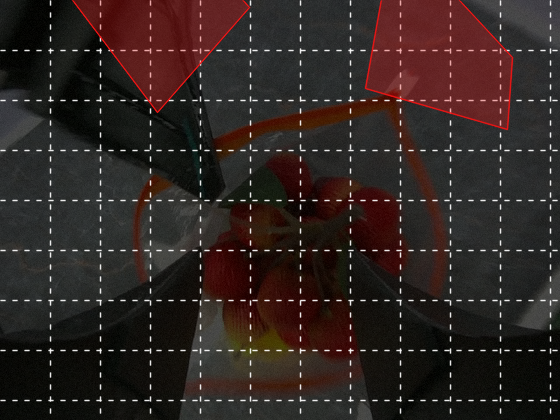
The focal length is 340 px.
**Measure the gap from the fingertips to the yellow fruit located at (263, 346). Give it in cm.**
9.7

